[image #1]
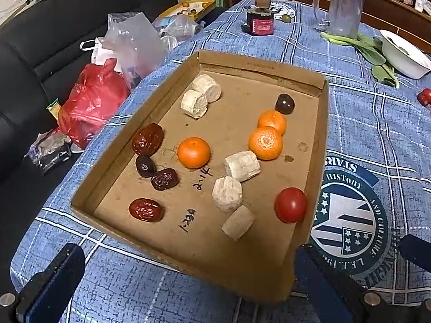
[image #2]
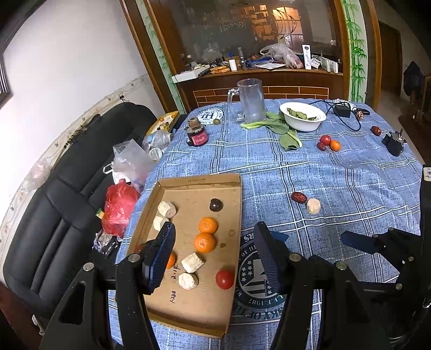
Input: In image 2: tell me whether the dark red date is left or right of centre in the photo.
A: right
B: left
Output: A
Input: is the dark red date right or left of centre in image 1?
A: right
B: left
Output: B
